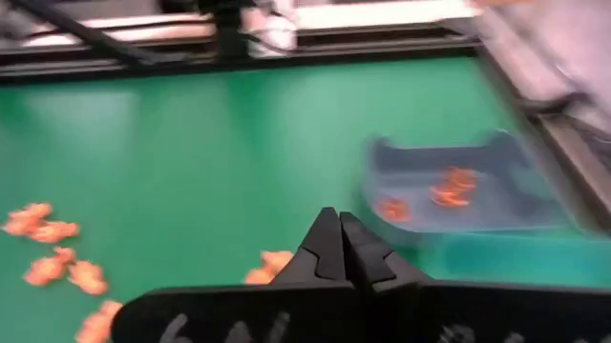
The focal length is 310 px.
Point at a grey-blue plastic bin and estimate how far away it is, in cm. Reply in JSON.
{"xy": [514, 204], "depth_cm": 29.7}
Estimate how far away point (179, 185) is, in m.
0.338
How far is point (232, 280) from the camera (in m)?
0.281
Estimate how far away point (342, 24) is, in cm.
47.7
